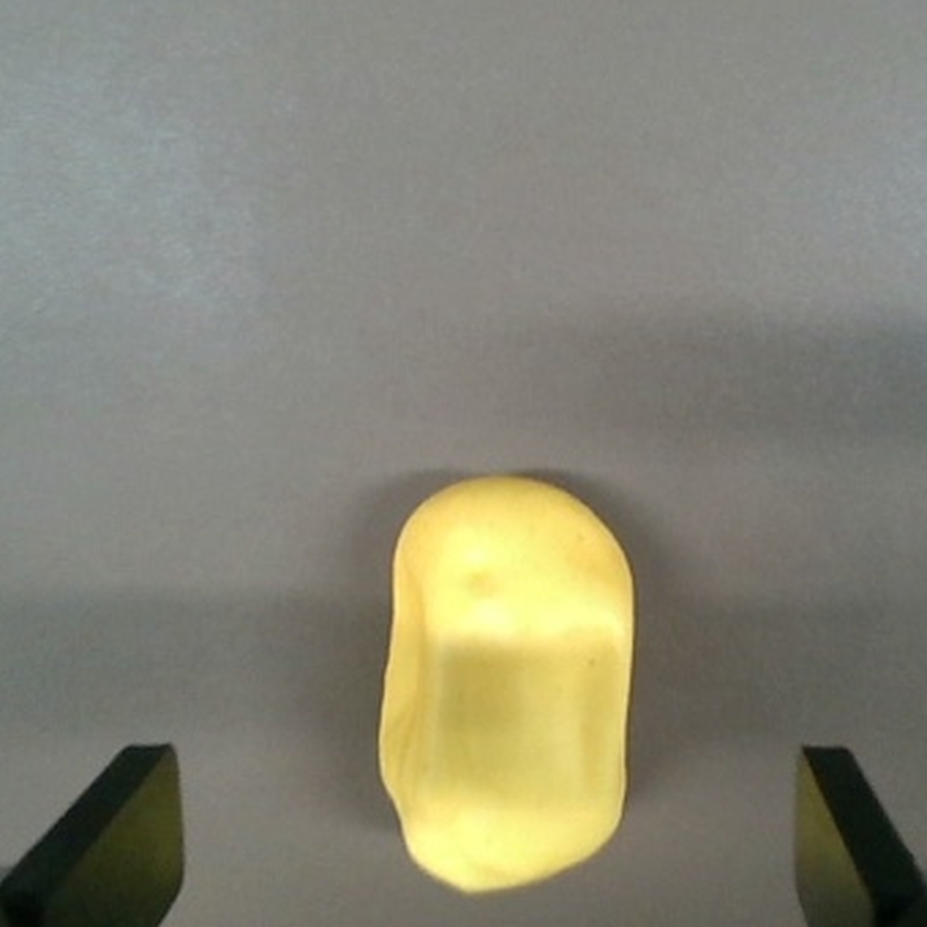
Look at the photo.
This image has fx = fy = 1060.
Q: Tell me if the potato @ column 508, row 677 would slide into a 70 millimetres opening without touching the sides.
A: yep
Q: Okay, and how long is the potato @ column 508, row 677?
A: about 83 millimetres
